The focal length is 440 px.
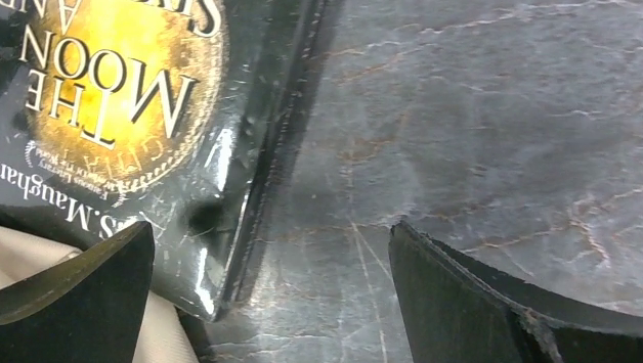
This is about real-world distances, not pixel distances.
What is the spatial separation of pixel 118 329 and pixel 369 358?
9.5 centimetres

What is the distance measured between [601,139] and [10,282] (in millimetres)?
204

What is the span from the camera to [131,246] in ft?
0.39

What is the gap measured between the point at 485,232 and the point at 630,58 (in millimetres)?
64

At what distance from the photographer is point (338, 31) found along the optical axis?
0.505 feet

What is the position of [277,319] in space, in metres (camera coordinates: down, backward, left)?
(0.055, -0.175, 0.018)

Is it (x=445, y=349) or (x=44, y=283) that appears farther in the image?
(x=445, y=349)

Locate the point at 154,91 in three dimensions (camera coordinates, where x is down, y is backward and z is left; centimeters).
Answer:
(-3.3, -15.4, 6.1)

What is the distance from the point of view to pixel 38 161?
0.17 meters

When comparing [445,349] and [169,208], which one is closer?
[445,349]

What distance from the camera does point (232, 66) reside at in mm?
147

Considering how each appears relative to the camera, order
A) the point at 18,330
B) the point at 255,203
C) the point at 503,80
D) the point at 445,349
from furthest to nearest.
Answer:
the point at 255,203 → the point at 503,80 → the point at 445,349 → the point at 18,330

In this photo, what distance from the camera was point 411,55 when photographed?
149 mm

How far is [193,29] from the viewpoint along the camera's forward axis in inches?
5.81

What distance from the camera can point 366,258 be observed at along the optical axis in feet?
0.53

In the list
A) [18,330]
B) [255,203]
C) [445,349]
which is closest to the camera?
[18,330]

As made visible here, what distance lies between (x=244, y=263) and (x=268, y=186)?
3.3 cm

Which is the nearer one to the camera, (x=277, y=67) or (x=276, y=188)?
(x=277, y=67)

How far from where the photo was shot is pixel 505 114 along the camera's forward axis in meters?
0.14

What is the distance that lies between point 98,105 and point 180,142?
0.126ft

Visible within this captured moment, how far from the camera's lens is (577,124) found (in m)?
0.14

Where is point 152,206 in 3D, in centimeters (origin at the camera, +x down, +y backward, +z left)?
(0.9, -16.2, 6.4)

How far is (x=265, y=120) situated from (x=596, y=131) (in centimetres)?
10.0
